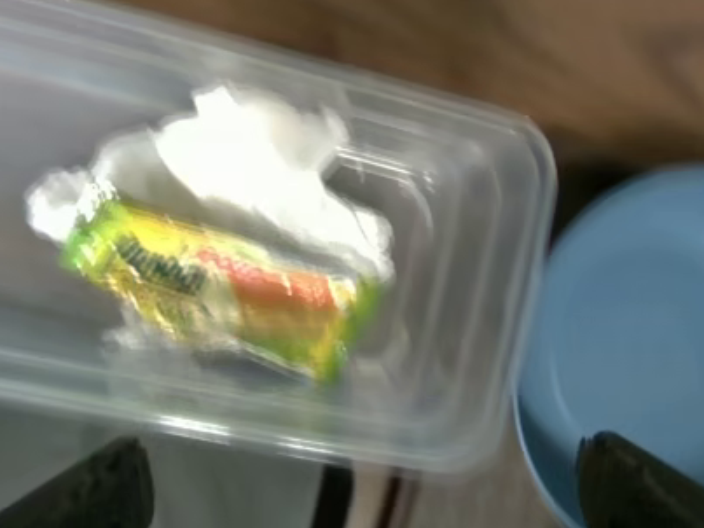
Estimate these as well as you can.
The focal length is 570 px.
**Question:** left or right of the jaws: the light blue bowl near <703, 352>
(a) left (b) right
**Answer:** b

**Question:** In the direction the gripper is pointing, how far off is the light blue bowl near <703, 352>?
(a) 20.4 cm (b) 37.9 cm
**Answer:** a

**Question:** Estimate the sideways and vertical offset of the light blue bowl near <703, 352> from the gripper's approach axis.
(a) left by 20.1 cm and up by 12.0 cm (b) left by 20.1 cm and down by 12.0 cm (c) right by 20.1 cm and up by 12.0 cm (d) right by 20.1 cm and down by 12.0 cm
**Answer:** d

